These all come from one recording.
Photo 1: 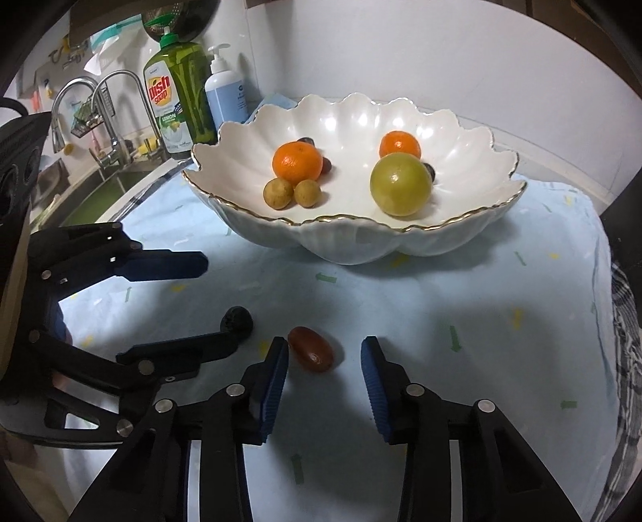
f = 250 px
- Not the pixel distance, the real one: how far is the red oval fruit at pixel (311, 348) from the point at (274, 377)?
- Around 4 centimetres.
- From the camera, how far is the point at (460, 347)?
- It's 12 centimetres away.
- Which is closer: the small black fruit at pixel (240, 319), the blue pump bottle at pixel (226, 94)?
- Looks like the small black fruit.
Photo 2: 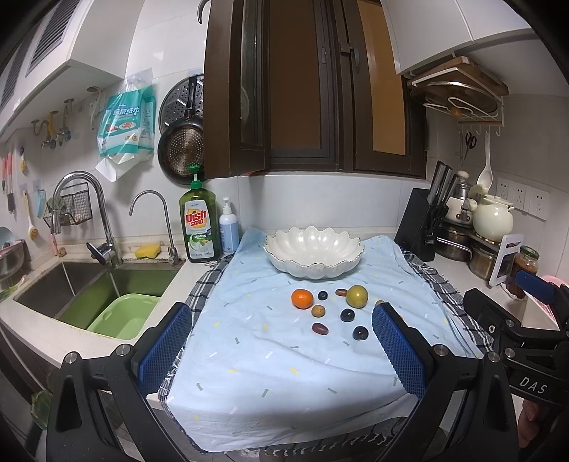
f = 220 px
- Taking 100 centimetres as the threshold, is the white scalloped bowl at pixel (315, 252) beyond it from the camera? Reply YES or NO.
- NO.
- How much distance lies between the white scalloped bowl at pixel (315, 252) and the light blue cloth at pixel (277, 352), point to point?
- The distance is about 40 centimetres.
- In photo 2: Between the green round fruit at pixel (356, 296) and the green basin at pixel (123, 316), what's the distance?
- Roughly 78 centimetres.
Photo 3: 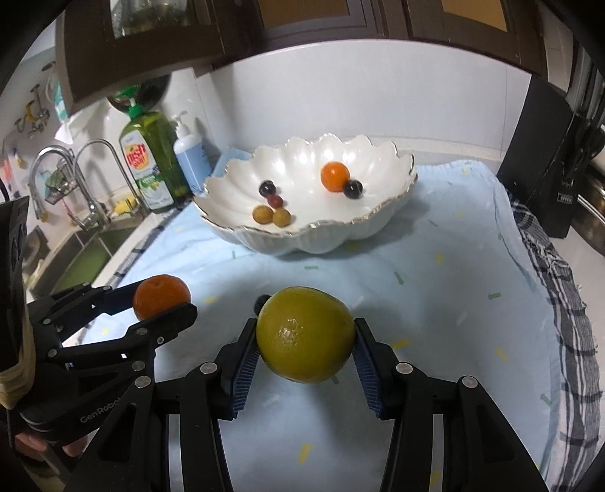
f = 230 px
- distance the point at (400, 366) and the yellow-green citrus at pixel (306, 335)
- Around 4 centimetres.
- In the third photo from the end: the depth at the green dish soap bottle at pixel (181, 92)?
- Its depth is about 26 centimetres.
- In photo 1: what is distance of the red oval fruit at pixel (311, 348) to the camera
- Approximately 12 centimetres.
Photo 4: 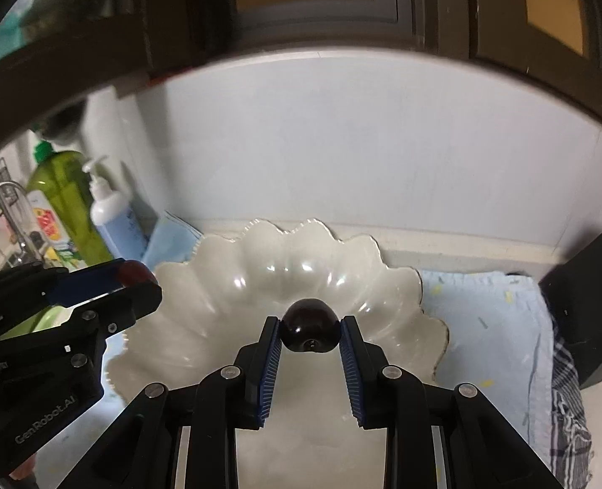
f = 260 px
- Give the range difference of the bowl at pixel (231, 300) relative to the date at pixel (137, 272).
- It's 15 centimetres farther away.
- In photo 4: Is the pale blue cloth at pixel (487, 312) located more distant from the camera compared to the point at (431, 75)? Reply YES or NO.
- YES.
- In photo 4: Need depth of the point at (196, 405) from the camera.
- Roughly 6 centimetres from the viewpoint.
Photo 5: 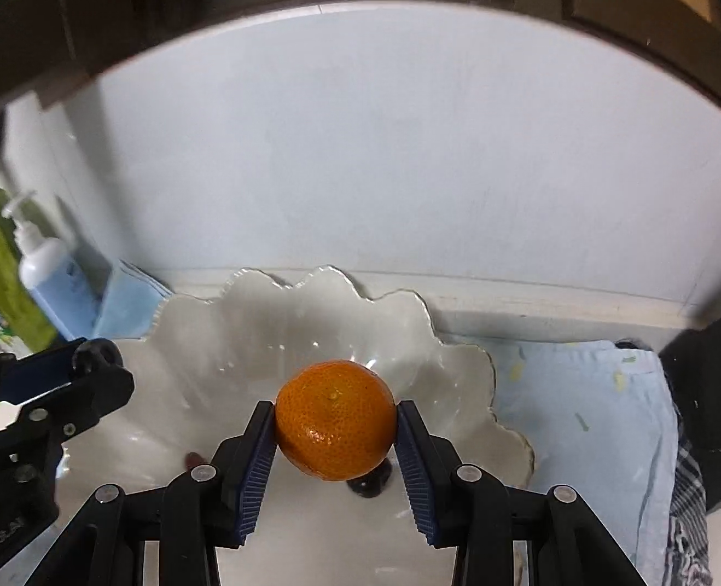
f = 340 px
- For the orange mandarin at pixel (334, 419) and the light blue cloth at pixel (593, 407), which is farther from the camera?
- That would be the light blue cloth.
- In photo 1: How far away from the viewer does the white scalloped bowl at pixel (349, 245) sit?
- About 11 centimetres from the camera.
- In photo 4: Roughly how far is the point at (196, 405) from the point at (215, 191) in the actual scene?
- Roughly 27 centimetres.
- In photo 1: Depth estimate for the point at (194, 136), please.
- 33 centimetres, roughly.
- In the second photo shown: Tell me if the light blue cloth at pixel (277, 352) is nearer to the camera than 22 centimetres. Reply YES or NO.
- NO.
